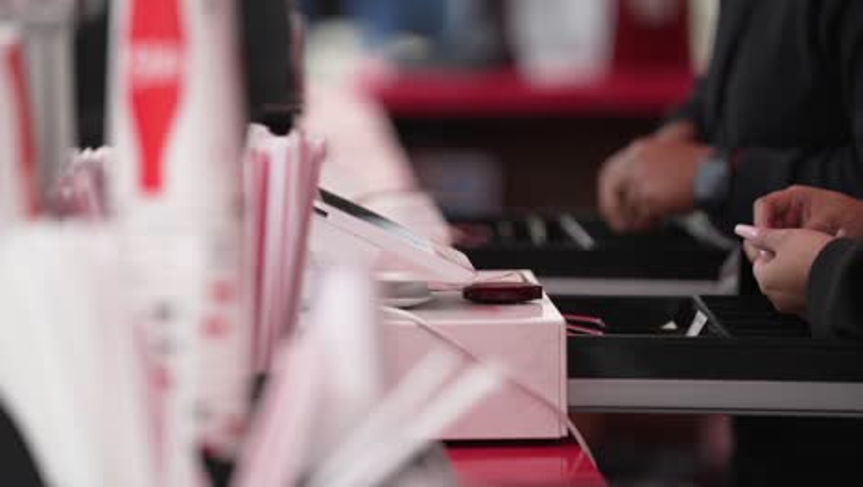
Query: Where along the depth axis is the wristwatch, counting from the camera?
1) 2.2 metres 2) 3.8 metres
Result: 1) 2.2 metres
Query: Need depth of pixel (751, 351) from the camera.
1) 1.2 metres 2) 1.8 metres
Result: 2) 1.8 metres
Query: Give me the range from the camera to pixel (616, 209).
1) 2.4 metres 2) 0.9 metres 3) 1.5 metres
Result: 1) 2.4 metres
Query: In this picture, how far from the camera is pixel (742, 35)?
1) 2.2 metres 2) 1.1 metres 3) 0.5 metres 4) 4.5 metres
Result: 1) 2.2 metres
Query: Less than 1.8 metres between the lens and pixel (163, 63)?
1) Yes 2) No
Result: 1) Yes
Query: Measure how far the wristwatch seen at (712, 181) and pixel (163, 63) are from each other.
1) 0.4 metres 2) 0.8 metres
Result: 2) 0.8 metres
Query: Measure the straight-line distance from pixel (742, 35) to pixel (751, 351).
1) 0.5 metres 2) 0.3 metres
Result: 1) 0.5 metres
